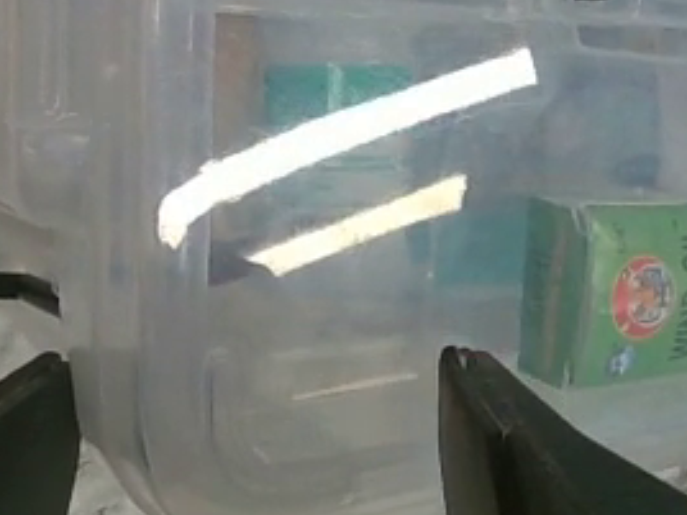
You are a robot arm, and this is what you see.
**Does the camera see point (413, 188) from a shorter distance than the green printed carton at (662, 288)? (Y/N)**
Y

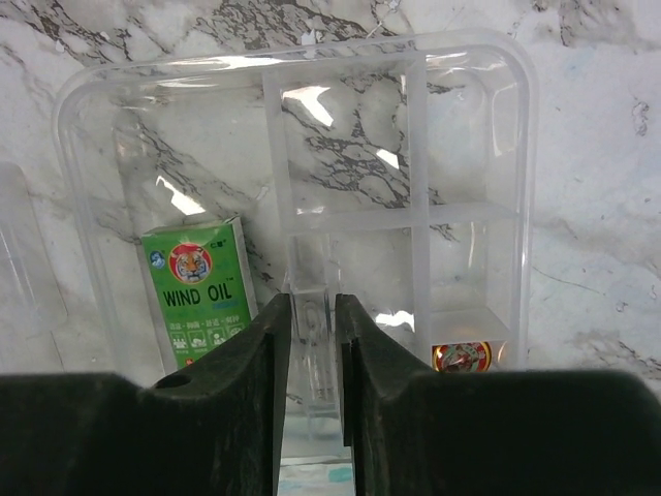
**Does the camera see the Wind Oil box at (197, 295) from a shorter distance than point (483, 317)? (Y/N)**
Y

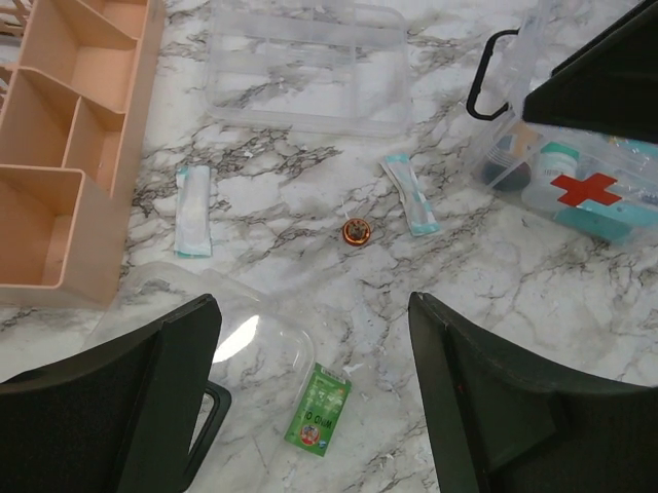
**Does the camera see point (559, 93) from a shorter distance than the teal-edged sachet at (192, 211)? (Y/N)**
Y

